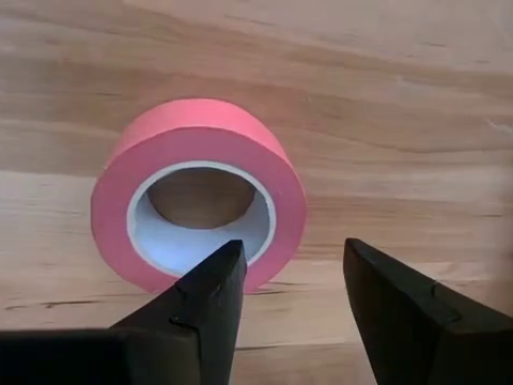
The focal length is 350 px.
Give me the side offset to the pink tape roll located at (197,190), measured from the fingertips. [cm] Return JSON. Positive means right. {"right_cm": -3.5}
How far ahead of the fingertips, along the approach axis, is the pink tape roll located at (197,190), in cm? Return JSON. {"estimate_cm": 2.1}
